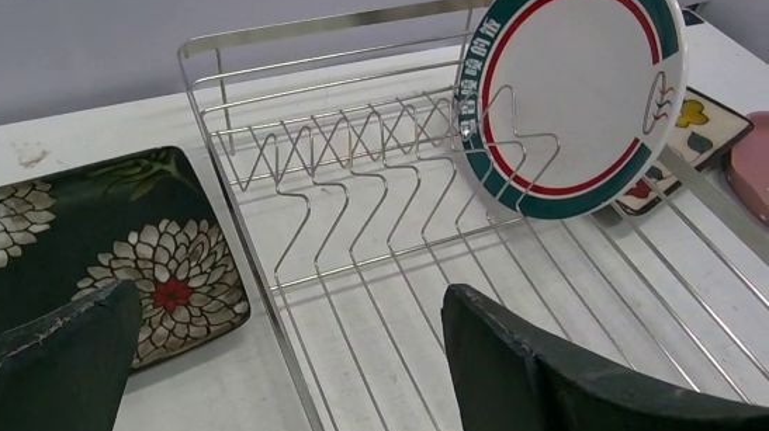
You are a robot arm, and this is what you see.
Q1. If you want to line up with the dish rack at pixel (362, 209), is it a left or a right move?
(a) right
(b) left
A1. a

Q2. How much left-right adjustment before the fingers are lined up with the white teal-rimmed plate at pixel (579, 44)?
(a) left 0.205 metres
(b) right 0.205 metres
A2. b

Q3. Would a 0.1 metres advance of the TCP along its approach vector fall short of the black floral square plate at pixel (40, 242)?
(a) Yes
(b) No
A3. a

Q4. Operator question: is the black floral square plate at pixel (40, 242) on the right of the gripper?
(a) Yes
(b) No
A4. b

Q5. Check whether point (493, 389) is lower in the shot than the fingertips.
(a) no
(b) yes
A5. b

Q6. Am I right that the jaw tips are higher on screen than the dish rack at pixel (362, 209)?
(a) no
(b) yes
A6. a

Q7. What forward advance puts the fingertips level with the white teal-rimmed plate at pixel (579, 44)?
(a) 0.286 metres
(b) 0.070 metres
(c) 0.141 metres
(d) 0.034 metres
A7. a

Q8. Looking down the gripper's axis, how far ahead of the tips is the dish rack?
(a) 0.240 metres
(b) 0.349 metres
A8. a

